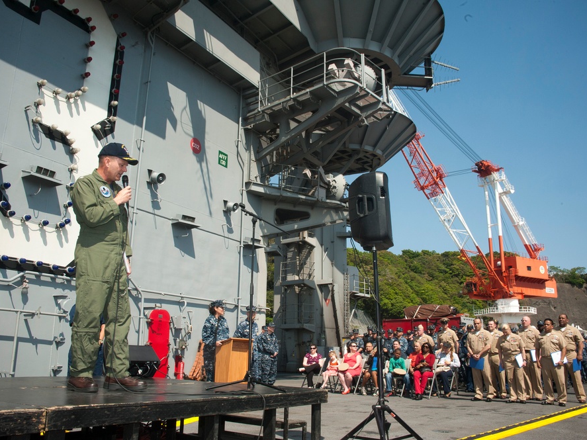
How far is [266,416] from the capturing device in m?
3.38

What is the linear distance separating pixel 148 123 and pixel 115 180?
7.75 metres

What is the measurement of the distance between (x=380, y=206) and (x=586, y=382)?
52.0ft

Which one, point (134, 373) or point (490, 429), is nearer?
point (490, 429)

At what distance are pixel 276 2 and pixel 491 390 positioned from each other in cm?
1137

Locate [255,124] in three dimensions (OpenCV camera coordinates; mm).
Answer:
(-1178, -2968, 13684)

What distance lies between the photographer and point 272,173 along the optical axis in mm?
14486

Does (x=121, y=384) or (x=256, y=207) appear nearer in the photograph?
(x=121, y=384)

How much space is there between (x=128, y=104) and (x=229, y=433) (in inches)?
336

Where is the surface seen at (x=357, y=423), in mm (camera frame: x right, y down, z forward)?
(875, 2805, 6108)

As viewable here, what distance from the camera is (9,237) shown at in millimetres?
7712

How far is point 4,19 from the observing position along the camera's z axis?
318 inches

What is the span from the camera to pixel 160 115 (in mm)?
11194

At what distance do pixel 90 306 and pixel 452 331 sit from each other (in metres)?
10.1

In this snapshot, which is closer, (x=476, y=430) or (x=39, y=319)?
(x=476, y=430)

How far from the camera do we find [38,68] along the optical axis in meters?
8.56

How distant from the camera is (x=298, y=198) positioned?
14244mm

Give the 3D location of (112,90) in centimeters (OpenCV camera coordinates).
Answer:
(-417, -299, 1006)

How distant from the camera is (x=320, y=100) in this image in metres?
12.8

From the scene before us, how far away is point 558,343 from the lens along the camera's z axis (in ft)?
28.7

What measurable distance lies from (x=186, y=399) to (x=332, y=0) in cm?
1350

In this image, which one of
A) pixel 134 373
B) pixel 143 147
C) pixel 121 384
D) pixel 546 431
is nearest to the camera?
pixel 121 384

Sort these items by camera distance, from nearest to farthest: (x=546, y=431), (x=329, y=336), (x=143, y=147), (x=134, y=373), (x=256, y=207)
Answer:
(x=546, y=431) → (x=134, y=373) → (x=143, y=147) → (x=256, y=207) → (x=329, y=336)
